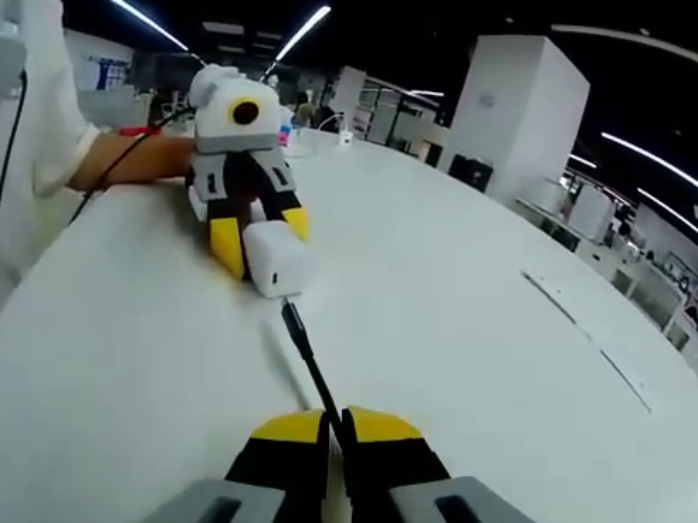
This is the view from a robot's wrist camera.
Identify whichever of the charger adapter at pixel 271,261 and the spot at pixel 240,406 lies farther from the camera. The charger adapter at pixel 271,261
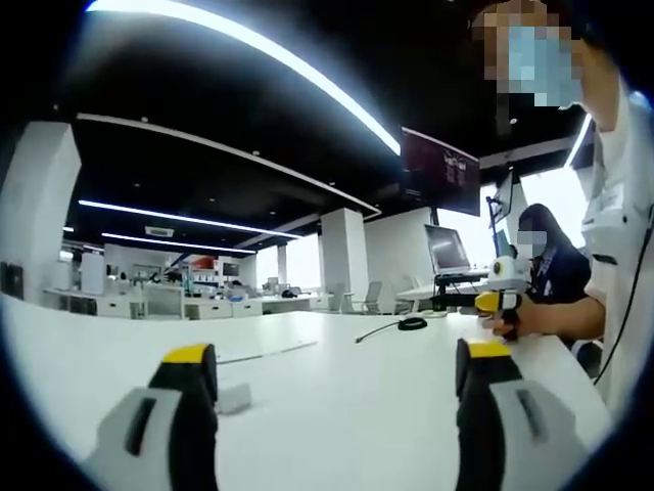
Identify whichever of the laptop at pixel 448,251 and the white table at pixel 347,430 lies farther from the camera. The laptop
